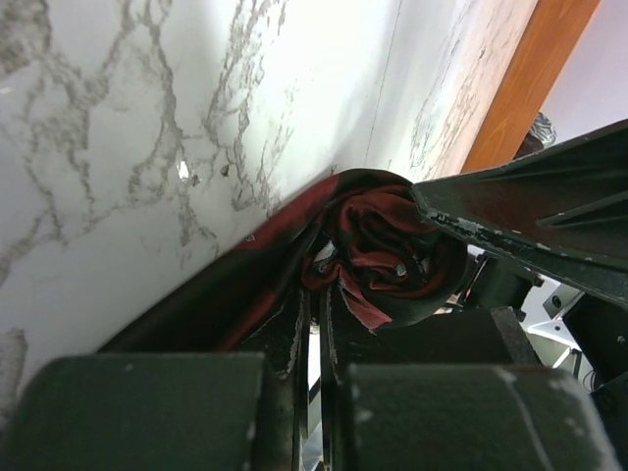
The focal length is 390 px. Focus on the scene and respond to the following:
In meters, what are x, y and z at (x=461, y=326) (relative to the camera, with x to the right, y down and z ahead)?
(0.070, 0.044, 0.188)

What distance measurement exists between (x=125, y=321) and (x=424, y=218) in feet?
0.292

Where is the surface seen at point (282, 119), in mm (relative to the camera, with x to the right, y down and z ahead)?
(-9, -28, 92)

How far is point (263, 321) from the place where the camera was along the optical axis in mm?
115

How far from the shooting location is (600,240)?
10.1cm

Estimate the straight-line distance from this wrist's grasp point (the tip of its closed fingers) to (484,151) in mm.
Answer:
399

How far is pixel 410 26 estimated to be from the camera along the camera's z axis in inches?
5.16

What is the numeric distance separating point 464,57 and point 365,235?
0.147 meters

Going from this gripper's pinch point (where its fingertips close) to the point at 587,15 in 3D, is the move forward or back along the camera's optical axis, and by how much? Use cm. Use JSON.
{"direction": "forward", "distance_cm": 19.7}

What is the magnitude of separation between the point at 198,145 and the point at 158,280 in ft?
0.099

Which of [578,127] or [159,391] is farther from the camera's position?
[578,127]

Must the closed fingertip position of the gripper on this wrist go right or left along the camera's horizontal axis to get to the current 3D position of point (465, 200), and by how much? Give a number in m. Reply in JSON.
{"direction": "right", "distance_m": 0.046}

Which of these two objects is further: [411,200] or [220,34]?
[411,200]

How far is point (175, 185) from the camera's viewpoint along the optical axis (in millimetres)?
73

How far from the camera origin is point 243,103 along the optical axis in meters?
0.078

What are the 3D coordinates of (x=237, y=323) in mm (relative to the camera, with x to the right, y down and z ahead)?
(-23, 25, 110)

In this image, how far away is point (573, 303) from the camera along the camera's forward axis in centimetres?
18.1

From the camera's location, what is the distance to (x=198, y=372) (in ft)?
0.109

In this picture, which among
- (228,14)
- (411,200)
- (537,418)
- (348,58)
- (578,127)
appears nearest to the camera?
(537,418)

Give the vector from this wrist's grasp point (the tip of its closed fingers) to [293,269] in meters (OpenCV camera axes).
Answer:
(-0.007, -0.008, -0.025)

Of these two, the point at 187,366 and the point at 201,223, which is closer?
the point at 187,366

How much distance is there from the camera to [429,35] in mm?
152

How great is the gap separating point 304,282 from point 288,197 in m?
0.031

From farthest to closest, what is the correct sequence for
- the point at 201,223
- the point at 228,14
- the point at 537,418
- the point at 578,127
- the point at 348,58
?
the point at 578,127 → the point at 348,58 → the point at 201,223 → the point at 228,14 → the point at 537,418

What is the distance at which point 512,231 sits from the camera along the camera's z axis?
10.6 cm

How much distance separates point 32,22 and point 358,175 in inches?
4.34
